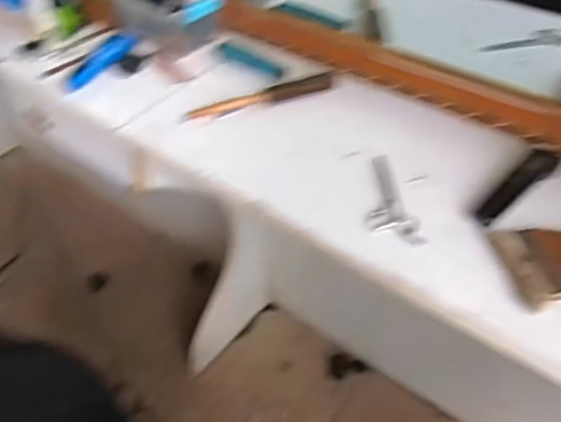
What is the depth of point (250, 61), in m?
1.212
